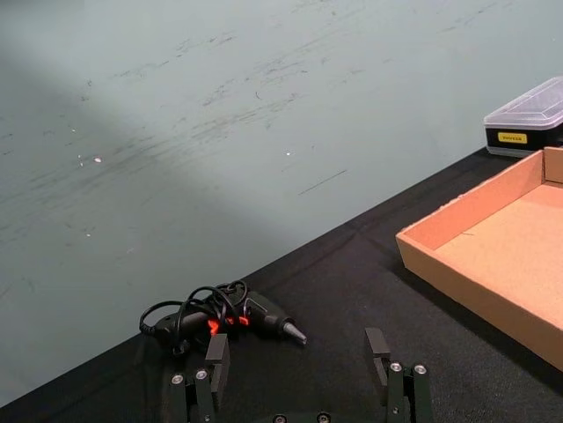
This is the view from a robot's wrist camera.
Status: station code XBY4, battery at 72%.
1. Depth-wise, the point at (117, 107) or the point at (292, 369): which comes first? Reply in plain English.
The point at (292, 369) is closest.
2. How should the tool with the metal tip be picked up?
By its body, avoiding the tip and loose cable
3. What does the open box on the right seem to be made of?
Brown cardboard
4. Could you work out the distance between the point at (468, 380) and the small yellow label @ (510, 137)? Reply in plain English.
Just about 13.3 in.
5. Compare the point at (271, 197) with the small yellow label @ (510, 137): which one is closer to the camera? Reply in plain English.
That would be the small yellow label @ (510, 137).
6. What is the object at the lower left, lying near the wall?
It looks like a black corded glue gun with its cable bundled up.
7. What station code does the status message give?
The station code is XBY4.
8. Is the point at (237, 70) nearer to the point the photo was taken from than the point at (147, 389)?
No
